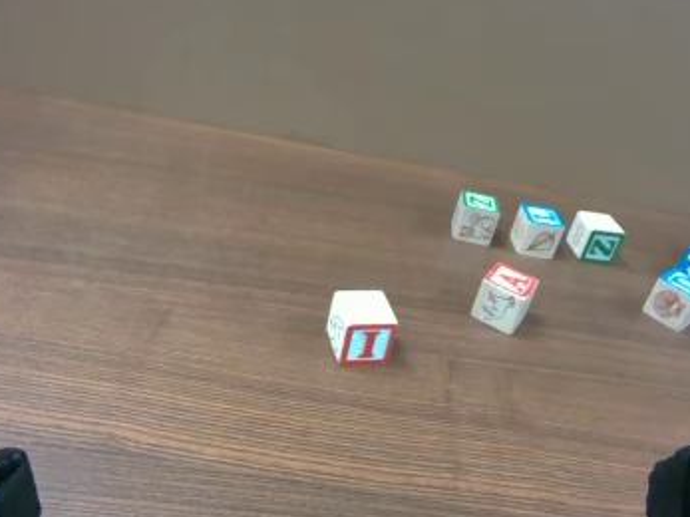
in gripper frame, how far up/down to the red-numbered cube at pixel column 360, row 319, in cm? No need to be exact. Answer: Down 11 cm
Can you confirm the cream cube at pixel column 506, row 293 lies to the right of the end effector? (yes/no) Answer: Yes
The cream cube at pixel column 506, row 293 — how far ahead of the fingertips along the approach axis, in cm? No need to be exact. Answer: Around 28 cm
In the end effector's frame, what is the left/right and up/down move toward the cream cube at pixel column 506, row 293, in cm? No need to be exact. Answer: Right 9 cm, down 13 cm
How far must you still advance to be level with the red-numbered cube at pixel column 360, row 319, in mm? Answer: Around 229 mm
